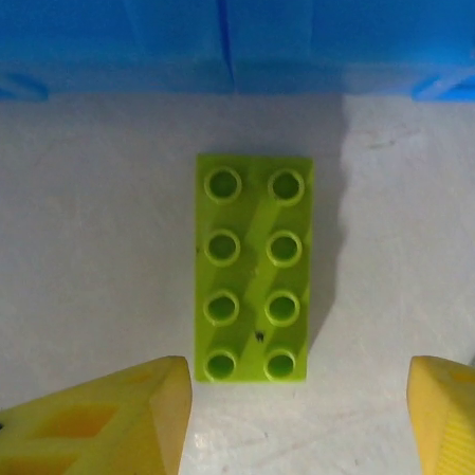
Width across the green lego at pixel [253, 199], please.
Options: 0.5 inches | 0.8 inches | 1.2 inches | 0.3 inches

1.2 inches

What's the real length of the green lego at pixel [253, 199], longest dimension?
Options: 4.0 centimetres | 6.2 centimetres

6.2 centimetres

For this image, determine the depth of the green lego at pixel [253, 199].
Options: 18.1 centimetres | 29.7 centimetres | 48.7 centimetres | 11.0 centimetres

11.0 centimetres

